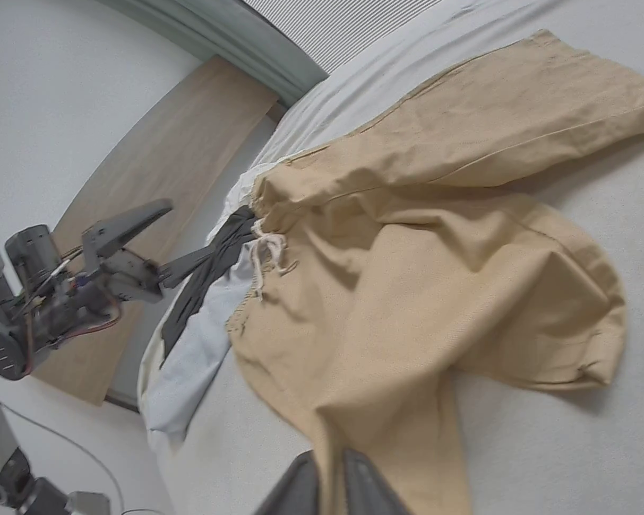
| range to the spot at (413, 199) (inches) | 7.4 |
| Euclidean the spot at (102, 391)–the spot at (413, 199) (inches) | 37.8 |
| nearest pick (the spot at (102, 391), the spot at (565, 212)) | spot at (565, 212) |
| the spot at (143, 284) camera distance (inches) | 9.9 |
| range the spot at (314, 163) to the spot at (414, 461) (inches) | 16.7 |
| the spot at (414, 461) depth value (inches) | 3.7 |
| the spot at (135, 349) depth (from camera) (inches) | 30.5 |
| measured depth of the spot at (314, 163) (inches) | 17.3 |
